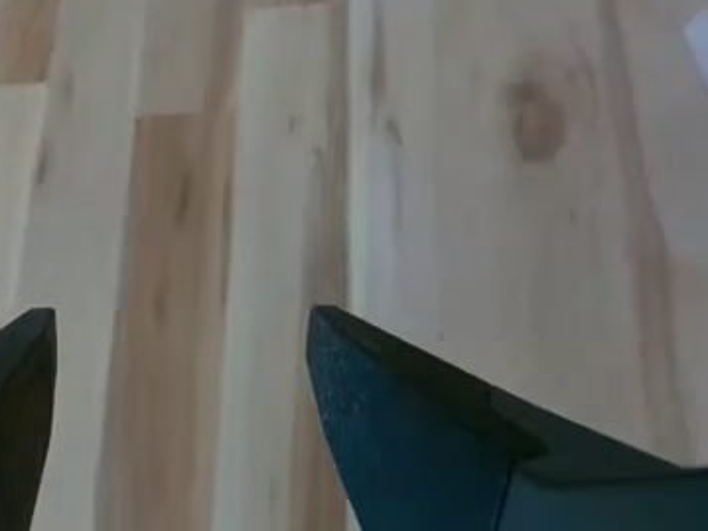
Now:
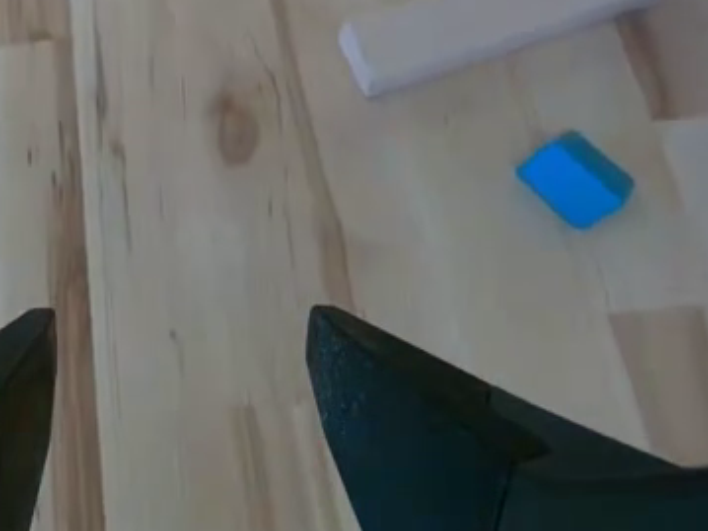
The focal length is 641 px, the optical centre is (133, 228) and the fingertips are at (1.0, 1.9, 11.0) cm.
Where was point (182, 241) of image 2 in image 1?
[461, 238]
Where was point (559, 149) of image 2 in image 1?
out of view
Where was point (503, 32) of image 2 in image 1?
out of view
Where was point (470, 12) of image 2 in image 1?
out of view
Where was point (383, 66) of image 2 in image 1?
out of view
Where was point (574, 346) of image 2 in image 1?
out of view
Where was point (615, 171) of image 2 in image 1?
out of view
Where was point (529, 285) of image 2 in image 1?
out of view
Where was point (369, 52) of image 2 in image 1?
out of view
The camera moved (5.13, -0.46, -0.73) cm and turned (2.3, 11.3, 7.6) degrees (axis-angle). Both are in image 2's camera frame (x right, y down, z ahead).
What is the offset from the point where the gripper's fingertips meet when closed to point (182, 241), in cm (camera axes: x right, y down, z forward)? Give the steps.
In image 1: (461, 238)
Lens distortion: small
Corrected for the turn = (461, 238) rotated by (-2.3, -11.3, -7.6) degrees = (315, 230)
Disparity in x = 315 - 182 = 133 px
Pixels from centre = 315 - 133 = 182 px
Depth = (focal length · move right - pixels from centre · move ahead) / disparity = (641 · 5.13 - 182 · (-0.73)) / 133 = (3288.33 - (-132.86)) / 133 = 3421.19 / 133 = 25.7 cm
Right of the camera = (x - centre x) · depth / focal length = (182 - 133) · 25.7 / 641 = 2.0 cm
Down from the camera = (y - centre y) · depth / focal length = (241 - 228) · 25.7 / 641 = 0.5 cm
Offset = (right, down, depth) - fingertips = (2.0, 0.5, 25.7) - (1.0, 1.9, 11.0) = (1.0, -1.4, 14.7) cm
Would closing now pinch that exact spot? no
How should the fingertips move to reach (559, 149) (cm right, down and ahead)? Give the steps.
In image 1: out of view, so can't triangulate
Depth by eye ≈ 22.7 cm
Right of the camera ≈ 15.3 cm
Down from the camera ≈ -2.9 cm
Offset = (right, down, depth) - fingertips = (15.3, -2.9, 22.7) - (1.0, 1.9, 11.0) = (14.3, -4.8, 11.7) cm
Would closing now pinch that exact spot? no
